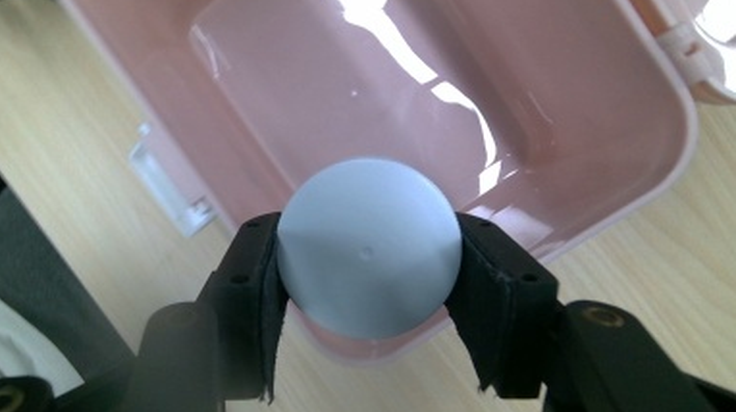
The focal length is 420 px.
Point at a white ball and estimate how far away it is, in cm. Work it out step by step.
Position in the image: (368, 231)
Edge pixels: (280, 248), (461, 248)
Span in pixels = 461 − 280 = 181 px
Actual span ≈ 4.0 cm
Depth = focal length × actual span / span in pixels = 420 × 4.0 / 181 = 9.3 cm
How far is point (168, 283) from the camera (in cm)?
30.2
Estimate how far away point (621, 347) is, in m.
0.062
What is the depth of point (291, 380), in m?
0.303
